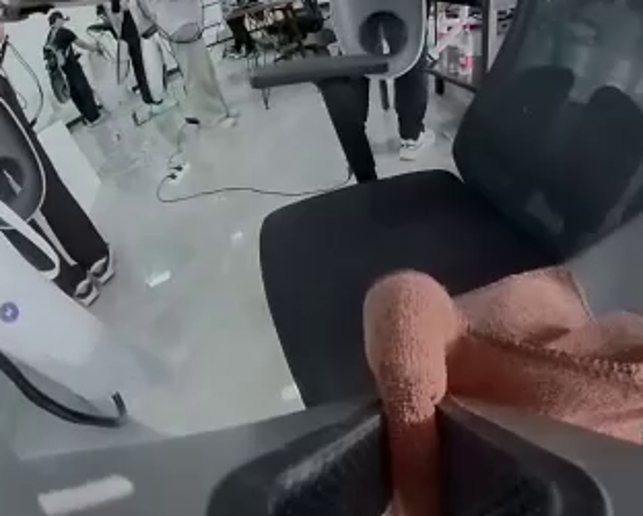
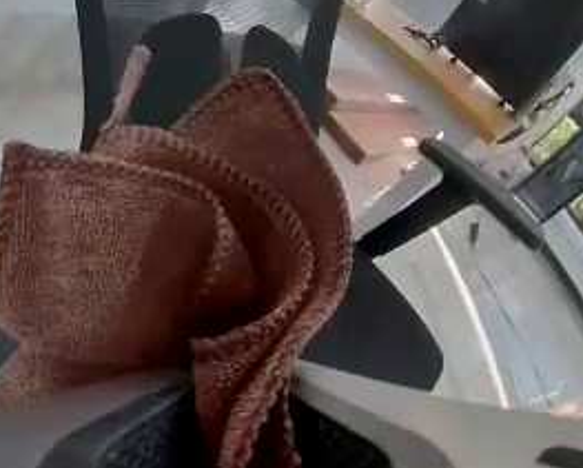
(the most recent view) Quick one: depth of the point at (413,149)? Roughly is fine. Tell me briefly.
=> It's 2.1 m away.
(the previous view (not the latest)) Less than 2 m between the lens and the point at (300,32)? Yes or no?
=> no
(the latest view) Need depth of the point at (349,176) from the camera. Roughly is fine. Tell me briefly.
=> I'd estimate 1.7 m.
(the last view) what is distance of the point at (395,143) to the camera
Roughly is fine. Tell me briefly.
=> Its depth is about 2.0 m.
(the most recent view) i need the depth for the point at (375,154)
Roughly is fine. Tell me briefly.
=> Depth: 1.8 m.
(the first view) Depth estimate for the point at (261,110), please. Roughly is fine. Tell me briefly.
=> It's roughly 2.4 m from the lens.
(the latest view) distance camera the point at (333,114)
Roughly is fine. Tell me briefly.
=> That's 1.8 m.
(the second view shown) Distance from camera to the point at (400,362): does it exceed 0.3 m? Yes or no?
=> yes
